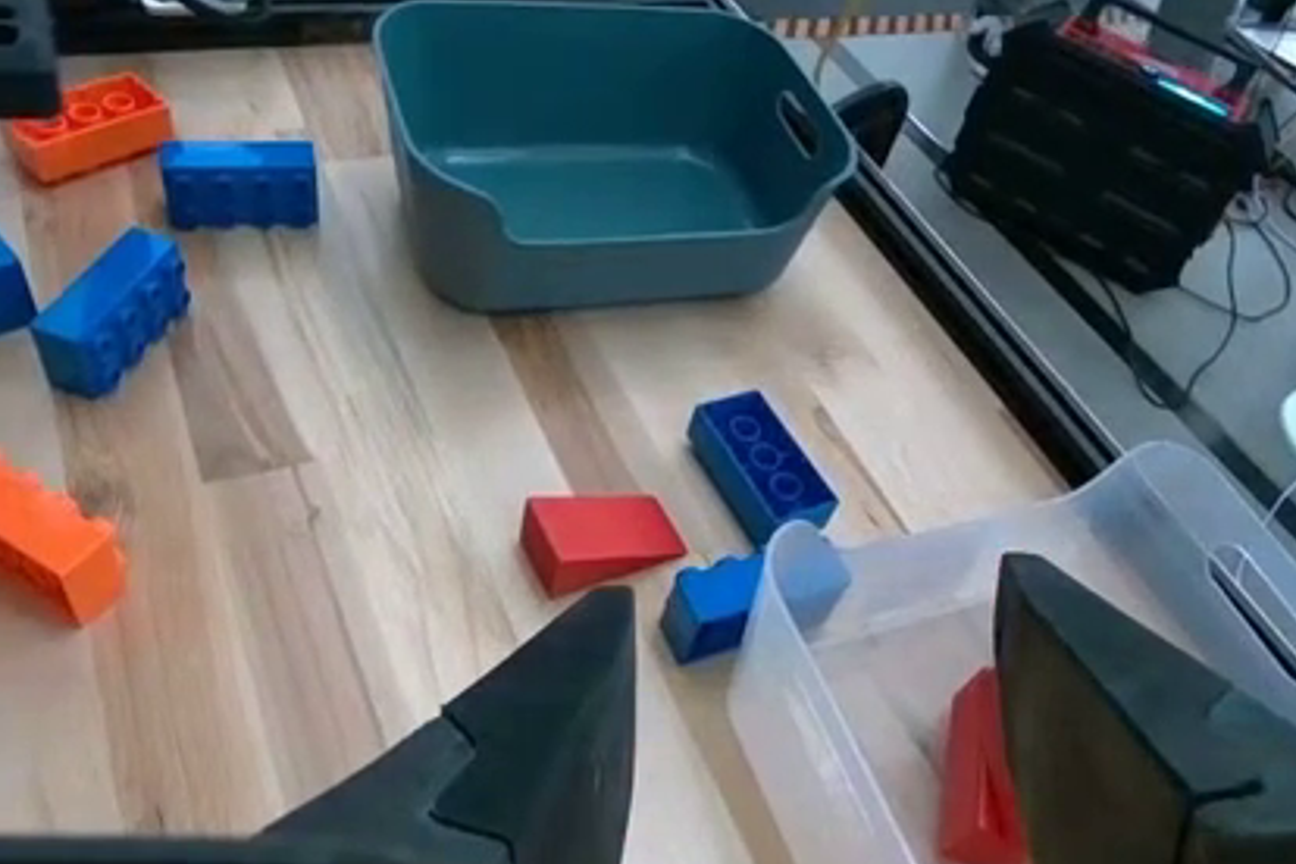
Q1. Suppose the fingers open to 2 centimeters. Is the long blue brick located at (236, 183) too wide to slip between them? Write 1 for yes and 0 for no.
A1. 1

Q2. Which way does the long blue brick located at (236, 183) need to move, left or right, to be horizontally centred in the photo?
A2. Right.

